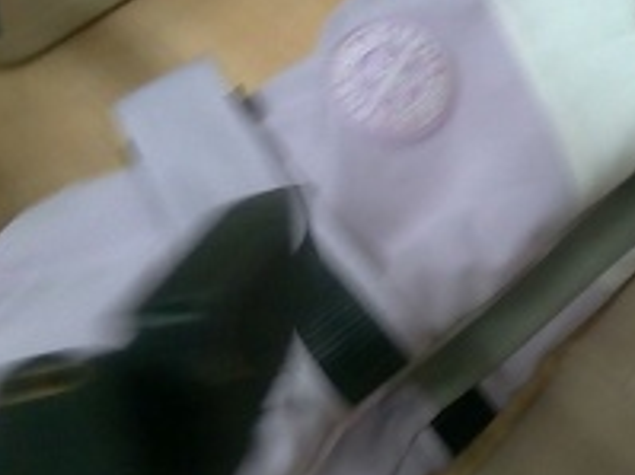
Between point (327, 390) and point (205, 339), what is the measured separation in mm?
73

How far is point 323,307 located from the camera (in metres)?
0.138

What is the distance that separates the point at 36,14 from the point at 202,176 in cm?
18.5

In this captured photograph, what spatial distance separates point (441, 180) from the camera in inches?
5.77

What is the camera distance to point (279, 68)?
0.906 ft

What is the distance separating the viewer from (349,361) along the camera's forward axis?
0.447ft

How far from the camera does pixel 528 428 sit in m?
0.178

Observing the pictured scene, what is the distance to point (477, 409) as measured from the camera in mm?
174

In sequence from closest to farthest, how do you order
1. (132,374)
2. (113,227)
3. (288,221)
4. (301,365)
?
(132,374) → (288,221) → (301,365) → (113,227)

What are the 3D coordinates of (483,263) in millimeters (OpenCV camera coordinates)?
(34, 5, 140)

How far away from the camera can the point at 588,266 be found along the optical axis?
0.179m

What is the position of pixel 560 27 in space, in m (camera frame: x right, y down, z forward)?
(0.056, -0.049, 0.152)

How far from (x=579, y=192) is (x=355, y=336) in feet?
0.185

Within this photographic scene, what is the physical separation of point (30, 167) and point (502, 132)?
0.667ft

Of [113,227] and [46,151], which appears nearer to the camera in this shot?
[113,227]

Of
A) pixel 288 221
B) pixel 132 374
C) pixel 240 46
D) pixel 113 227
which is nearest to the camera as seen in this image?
pixel 132 374

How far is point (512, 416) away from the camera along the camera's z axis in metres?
0.184

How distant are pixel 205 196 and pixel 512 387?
0.293ft

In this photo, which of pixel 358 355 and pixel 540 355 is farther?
pixel 540 355

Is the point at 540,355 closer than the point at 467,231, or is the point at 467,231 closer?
the point at 467,231

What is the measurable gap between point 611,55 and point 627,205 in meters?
0.053

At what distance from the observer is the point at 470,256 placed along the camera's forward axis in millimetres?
140

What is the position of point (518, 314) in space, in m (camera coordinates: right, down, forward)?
(0.053, 0.020, 0.177)
